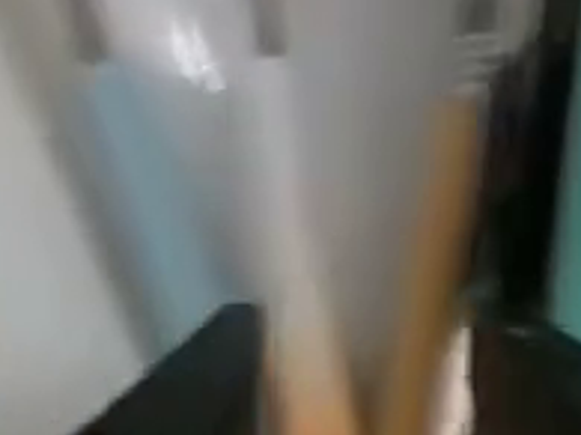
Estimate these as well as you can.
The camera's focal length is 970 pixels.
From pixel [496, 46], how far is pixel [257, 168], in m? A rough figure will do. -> 0.04 meters
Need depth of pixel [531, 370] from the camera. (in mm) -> 94 millimeters
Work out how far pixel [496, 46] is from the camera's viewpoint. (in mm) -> 128 millimeters
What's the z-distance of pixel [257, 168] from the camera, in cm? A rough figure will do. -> 14 centimeters
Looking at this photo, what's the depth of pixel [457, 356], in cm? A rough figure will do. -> 13 centimeters
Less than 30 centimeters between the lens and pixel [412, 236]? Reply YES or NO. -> YES
